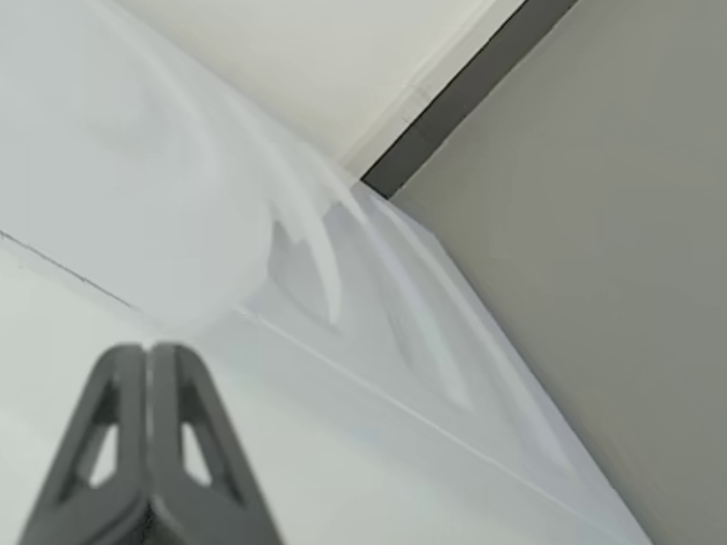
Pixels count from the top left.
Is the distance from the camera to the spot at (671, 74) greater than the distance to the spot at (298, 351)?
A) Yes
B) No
A) Yes
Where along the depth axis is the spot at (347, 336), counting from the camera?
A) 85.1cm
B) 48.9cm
B) 48.9cm
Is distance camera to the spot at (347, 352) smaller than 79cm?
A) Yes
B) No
A) Yes
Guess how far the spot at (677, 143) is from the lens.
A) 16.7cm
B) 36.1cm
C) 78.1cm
C) 78.1cm
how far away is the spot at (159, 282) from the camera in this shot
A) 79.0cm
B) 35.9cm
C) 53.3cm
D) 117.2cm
B) 35.9cm
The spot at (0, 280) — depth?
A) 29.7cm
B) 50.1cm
A) 29.7cm
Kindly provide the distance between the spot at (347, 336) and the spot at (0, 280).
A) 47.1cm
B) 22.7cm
B) 22.7cm
